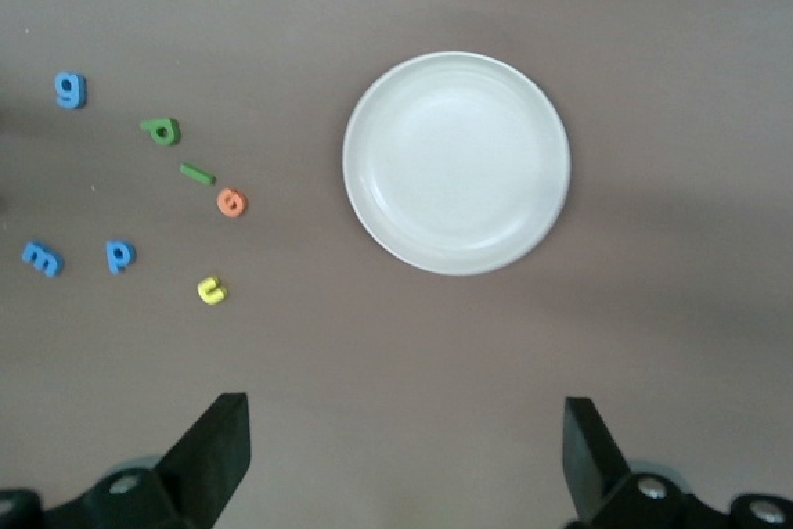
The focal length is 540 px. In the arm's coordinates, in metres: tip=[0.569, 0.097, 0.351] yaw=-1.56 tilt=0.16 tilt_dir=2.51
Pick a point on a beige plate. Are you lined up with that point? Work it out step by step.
Beige plate: pixel (457, 165)
Going straight down, the gripper lands at: (466, 188)
Error right in the image ≈ -0.008 m
Error up in the image ≈ 0.022 m
Image right, in the arm's axes = (cos(yaw), sin(yaw)) = (cos(-1.56), sin(-1.56)) = (0.011, -1.000)
Image up, in the arm's axes = (-sin(yaw), cos(yaw)) = (1.000, 0.011)
Move = error right * image right + error up * image up = -0.008 * (0.011, -1.000) + 0.022 * (1.000, 0.011) = (0.022, 0.008) m
New position = tip + move = (0.569, 0.097) + (0.022, 0.008) = (0.591, 0.105) m
Length of the move = sqrt(0.022^2 + 0.008^2) = 0.023 m
Lined up (within 0.02 m)? 0.023 >= 0.02, so no
